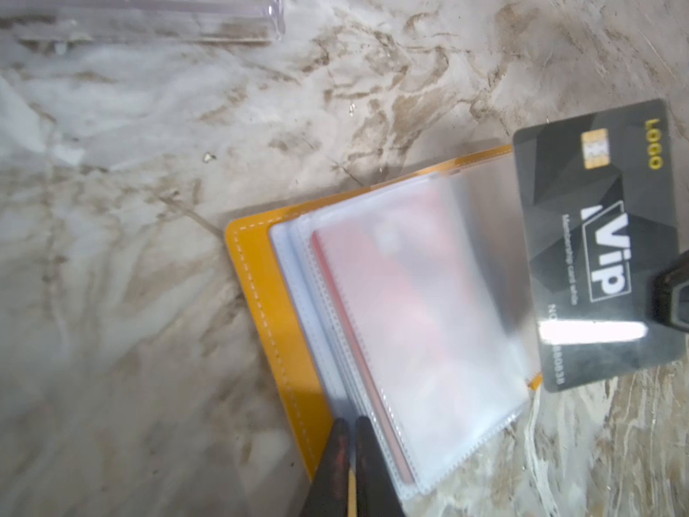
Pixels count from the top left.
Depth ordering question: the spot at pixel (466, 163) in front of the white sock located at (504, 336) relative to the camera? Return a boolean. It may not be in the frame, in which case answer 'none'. none
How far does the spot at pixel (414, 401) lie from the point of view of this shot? approx. 3.8 inches
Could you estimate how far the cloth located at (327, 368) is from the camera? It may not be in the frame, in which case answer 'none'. none
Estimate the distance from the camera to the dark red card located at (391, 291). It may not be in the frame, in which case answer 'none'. approx. 4.1 inches
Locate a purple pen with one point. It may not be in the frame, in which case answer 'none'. none
